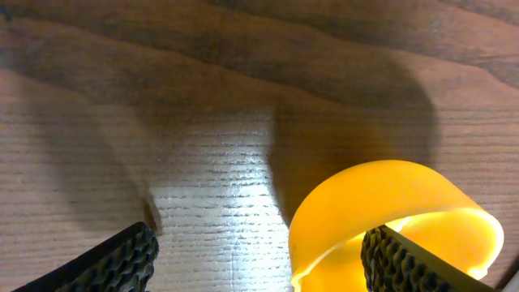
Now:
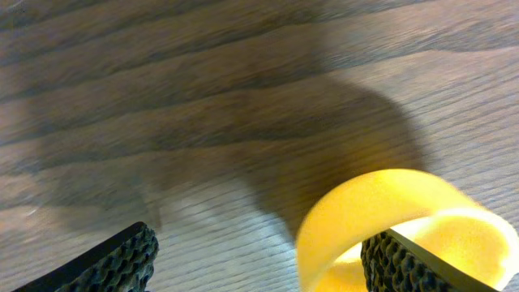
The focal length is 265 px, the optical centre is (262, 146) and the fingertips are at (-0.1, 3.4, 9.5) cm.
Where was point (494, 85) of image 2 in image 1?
[505, 122]
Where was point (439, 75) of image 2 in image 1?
[475, 95]
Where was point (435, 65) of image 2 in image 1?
[478, 84]
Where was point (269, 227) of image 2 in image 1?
[268, 197]
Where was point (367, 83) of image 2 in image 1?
[421, 77]
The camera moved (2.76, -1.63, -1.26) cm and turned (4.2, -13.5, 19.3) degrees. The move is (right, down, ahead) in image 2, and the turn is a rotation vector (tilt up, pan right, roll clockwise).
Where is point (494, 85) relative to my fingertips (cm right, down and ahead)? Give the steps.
Same point in image 1: (505, 122)
Lens distortion: small
Without the rotation = (505, 122) rotated by (-4.2, 13.5, -19.3) degrees = (619, 24)
Shift in x = 619 - 494 = 125 px
Pixels from centre = 619 - 262 = 357 px
Depth = (focal length * move right - pixels from centre * move ahead) / shift = (265 * 2.76 - 357 * (-1.26)) / 125 = (731.4 - (-449.82)) / 125 = 1181.22 / 125 = 9.4 cm
Right of the camera = (x - centre x) * depth / focal length = (494 - 262) * 9.4 / 265 = 8.2 cm
Down from the camera = (y - centre y) * depth / focal length = (85 - 146) * 9.4 / 265 = -2.2 cm
From the fingertips = (right, down, depth) - fingertips = (8.2, -2.2, 9.4) - (-0.1, 3.4, 9.5) = (8.3, -5.6, -0.1) cm
Is that point where the fingertips would close? no
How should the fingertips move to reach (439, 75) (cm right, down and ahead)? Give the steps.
Same point in image 1: (475, 95)
Lens distortion: small
Without the rotation = (475, 95) rotated by (-4.2, 13.5, -19.3) degrees = (559, 10)
Shift in x = 559 - 439 = 120 px
Pixels from centre = 559 - 262 = 297 px
Depth = (focal length * move right - pixels from centre * move ahead) / shift = (265 * 2.76 - 297 * (-1.26)) / 120 = (731.4 - (-374.22)) / 120 = 1105.62 / 120 = 9.2 cm
Right of the camera = (x - centre x) * depth / focal length = (439 - 262) * 9.2 / 265 = 6.1 cm
Down from the camera = (y - centre y) * depth / focal length = (75 - 146) * 9.2 / 265 = -2.5 cm
From the fingertips = (right, down, depth) - fingertips = (6.1, -2.5, 9.2) - (-0.1, 3.4, 9.5) = (6.2, -5.9, -0.3) cm
Is that point where the fingertips would close? no
